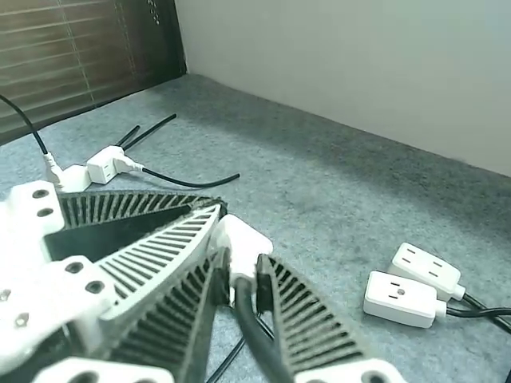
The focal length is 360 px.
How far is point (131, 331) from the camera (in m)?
0.082
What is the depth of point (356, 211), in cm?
37.1
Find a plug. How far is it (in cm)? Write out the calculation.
Location: (394, 298)
Opposite edges: (400, 322), (411, 280)
Apparent span = √((411 − 400)² + (322 − 280)²) = 43 px
Physical span ≈ 3.2 cm
Distance from the camera = focal length × physical span / apparent span = 360 × 3.2 / 43 = 26.8 cm
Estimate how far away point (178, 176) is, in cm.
43.6
